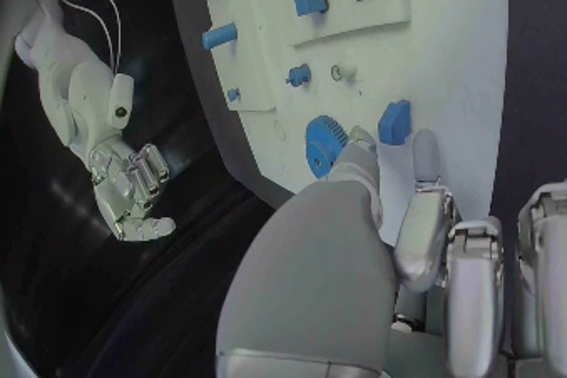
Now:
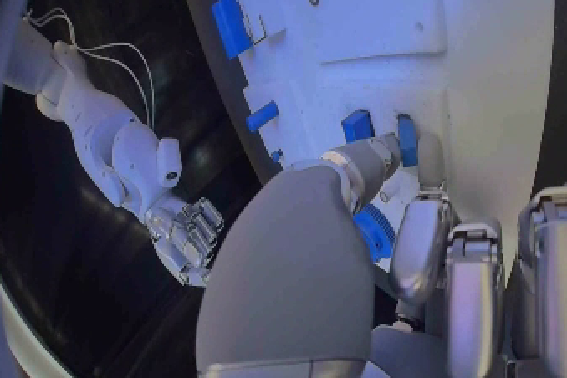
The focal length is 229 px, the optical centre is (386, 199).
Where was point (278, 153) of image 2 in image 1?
[235, 92]
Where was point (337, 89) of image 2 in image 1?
out of view
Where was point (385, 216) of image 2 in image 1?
[342, 125]
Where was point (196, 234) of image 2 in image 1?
[139, 175]
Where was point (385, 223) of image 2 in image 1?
[342, 132]
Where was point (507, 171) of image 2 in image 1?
out of view
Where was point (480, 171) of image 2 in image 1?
out of view
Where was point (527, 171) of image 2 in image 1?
out of view
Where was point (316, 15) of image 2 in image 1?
out of view
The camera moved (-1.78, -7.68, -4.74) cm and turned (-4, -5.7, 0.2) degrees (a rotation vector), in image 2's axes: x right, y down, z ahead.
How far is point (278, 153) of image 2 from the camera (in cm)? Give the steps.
In image 1: (235, 92)
Lens distortion: too large to triangulate
Depth by eye ≈ 31.3 cm
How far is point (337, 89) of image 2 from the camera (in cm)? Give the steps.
In image 1: out of view, so can't triangulate
Depth by eye ≈ 17.0 cm
